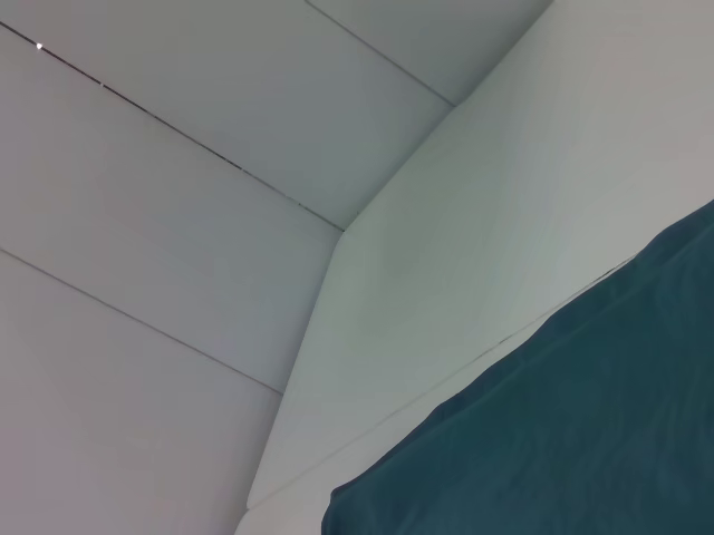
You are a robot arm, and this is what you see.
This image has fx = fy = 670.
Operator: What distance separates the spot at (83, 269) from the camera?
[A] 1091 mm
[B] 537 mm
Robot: [A] 1091 mm
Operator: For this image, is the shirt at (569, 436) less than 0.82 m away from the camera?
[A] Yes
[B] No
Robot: [A] Yes
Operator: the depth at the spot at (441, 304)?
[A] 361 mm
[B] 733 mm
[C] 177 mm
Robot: [B] 733 mm
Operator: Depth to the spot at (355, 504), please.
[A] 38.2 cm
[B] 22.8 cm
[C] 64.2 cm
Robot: [C] 64.2 cm
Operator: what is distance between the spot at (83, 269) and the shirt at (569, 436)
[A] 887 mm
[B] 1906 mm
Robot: [A] 887 mm
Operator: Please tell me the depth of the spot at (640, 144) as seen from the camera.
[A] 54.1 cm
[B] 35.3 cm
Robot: [A] 54.1 cm
